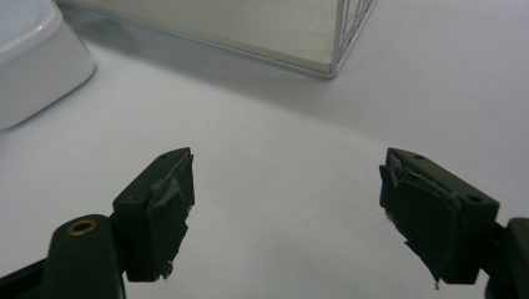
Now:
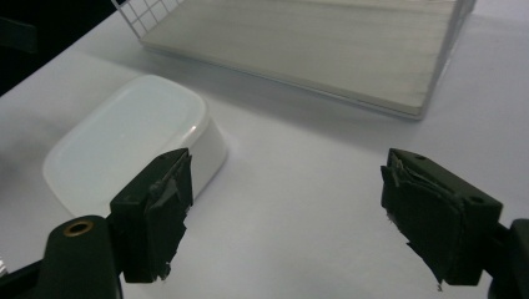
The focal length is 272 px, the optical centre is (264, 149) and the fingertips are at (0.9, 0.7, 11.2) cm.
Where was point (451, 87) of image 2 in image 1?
[363, 48]
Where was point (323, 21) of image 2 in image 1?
out of view
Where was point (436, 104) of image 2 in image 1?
[348, 62]
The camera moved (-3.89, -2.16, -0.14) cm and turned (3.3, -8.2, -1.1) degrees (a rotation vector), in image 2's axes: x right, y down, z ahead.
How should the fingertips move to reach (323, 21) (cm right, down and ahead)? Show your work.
In image 1: out of view, so can't triangulate
Depth ≈ 31.0 cm
Right of the camera = (x − centre x) × depth / focal length = (323 − 264) × 31.0 / 272 = 6.7 cm
Down from the camera = (y − centre y) × depth / focal length = (21 − 149) × 31.0 / 272 = -14.6 cm
Offset = (right, down, depth) − fingertips = (6.7, -14.6, 31.0) − (0.9, 0.7, 11.2) = (5.8, -15.3, 19.8) cm
Would the fingertips close on that exact spot? no
